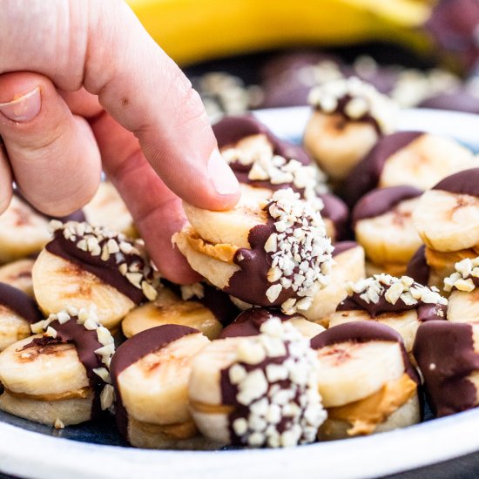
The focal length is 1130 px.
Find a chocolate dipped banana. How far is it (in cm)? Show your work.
Position in the image: (260, 249)
Edge pixels: (177, 233), (330, 263)
Apparent size = √((330 - 177)² + (263 - 233)²) = 156 px
Physical size ≈ 3.7 cm
Distance from the camera = focal length · physical size / apparent size = 1130 · 3.7 / 156 = 26.8 cm
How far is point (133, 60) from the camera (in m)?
0.260
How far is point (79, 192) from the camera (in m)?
0.300
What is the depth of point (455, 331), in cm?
25.1
